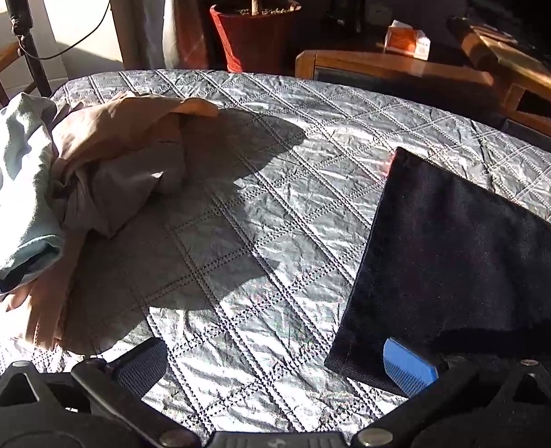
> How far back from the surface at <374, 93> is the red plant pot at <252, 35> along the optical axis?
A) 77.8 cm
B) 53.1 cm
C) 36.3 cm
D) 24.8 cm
C)
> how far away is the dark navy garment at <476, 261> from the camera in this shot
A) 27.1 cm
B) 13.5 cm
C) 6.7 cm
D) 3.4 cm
A)
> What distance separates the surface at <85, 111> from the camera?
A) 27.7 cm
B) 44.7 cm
A)
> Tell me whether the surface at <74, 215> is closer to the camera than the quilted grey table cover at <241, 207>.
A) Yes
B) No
A)
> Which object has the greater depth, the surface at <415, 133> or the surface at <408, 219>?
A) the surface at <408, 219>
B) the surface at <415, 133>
B)
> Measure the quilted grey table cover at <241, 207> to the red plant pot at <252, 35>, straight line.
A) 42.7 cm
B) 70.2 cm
B)
